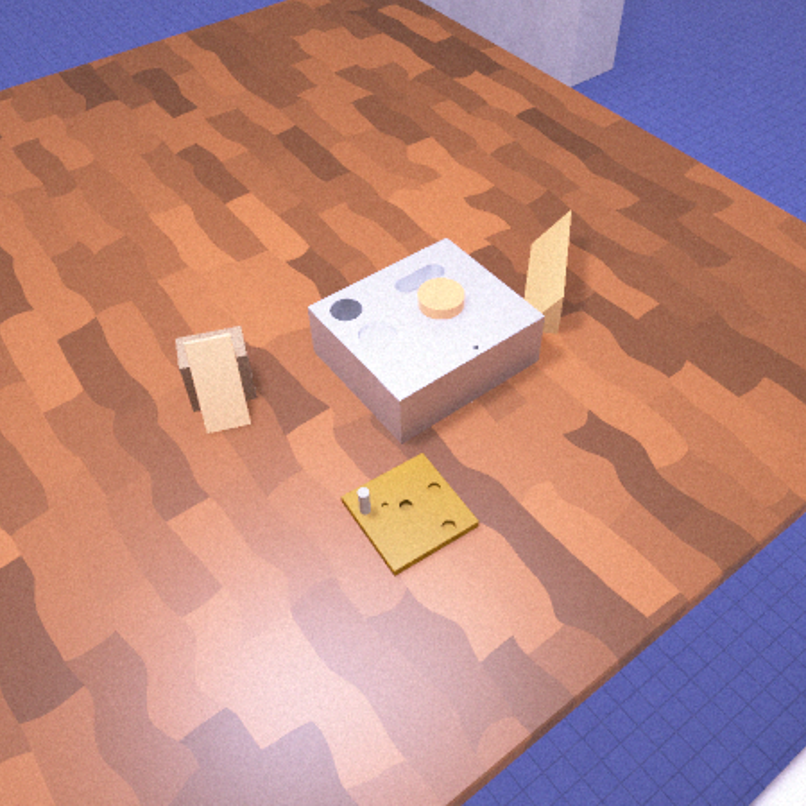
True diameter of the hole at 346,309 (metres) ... 0.03 m
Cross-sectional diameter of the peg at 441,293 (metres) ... 0.05 m
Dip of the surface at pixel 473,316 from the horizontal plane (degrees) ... 1 degree
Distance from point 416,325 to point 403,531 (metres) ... 0.22 m
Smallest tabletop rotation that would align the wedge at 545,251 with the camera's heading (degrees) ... 13 degrees
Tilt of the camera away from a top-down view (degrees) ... 40 degrees
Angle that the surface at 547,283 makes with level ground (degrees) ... 54 degrees
